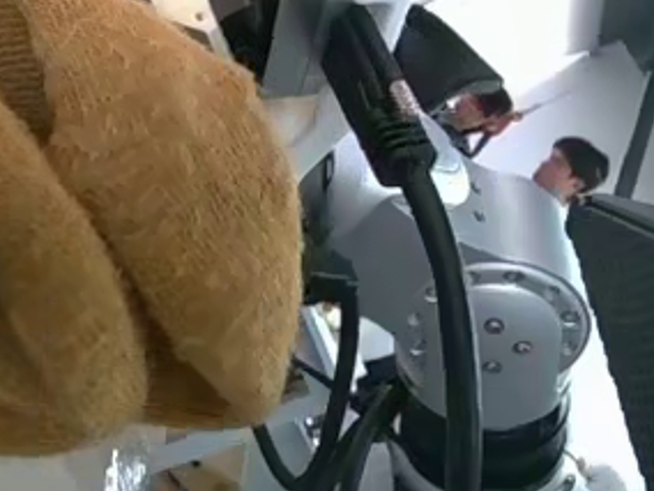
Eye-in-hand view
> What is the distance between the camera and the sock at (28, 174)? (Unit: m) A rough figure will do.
0.09 meters.
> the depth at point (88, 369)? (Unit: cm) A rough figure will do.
10 centimeters.
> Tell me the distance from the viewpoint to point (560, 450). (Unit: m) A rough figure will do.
0.32 meters.
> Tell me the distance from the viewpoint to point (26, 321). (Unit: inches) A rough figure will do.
4 inches.
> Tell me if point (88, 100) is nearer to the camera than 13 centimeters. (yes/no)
Yes.
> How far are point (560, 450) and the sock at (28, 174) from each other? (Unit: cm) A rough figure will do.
26 centimeters.
